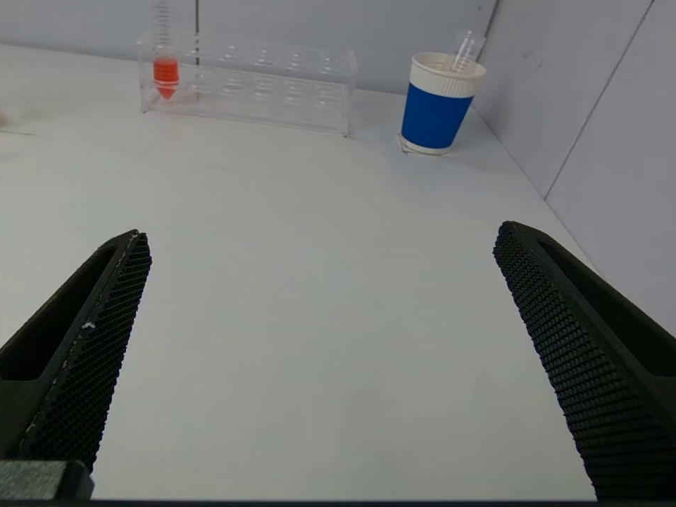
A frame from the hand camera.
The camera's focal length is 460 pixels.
<question>What distance separates the blue-sleeved white paper cup from the camera?
[A] 18 in
[B] 28 in
[C] 43 in
[D] 12 in</question>
<answer>A</answer>
<question>Can you tell whether the blue-sleeved white paper cup is broader than 6 in?
[A] Yes
[B] No</question>
<answer>B</answer>
